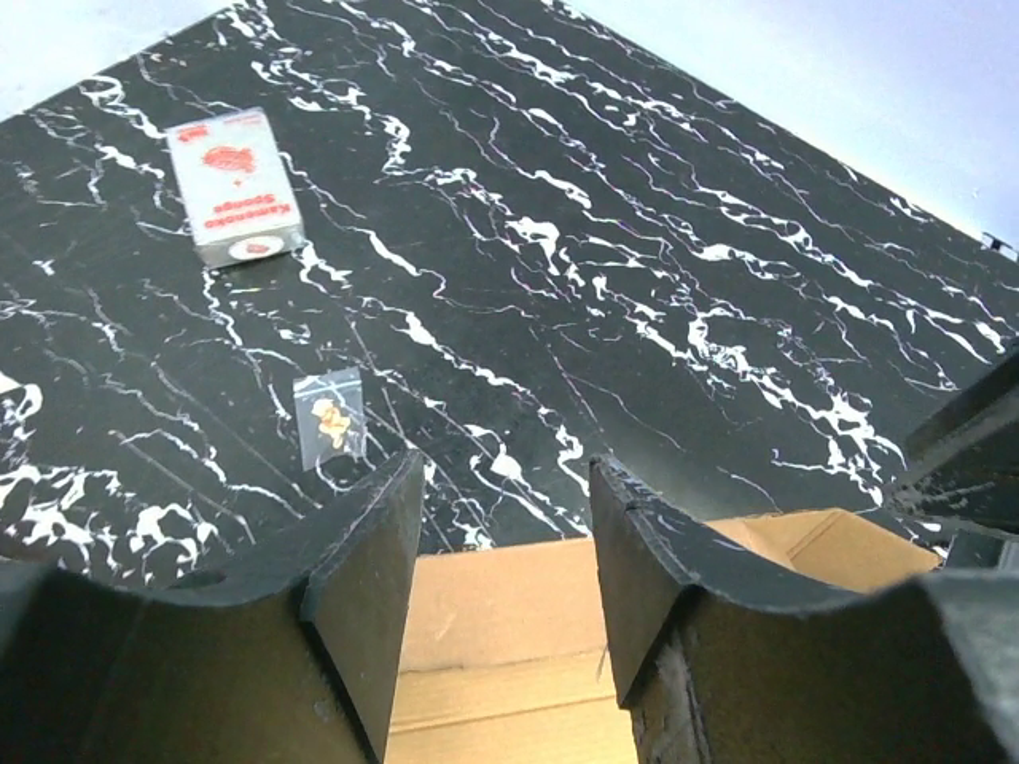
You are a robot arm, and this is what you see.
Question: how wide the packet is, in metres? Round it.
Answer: ~0.07m.

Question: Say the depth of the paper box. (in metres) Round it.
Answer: ~0.24m.

